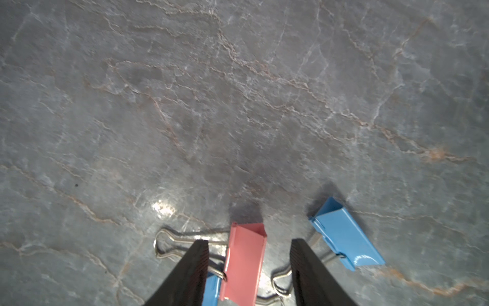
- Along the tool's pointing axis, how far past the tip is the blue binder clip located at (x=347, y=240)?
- 0.022 m
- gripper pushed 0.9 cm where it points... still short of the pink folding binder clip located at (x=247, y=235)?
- yes
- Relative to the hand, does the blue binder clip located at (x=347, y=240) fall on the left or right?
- right
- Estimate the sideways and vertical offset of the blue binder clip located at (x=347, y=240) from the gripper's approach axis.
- right: 0.074 m and down: 0.024 m
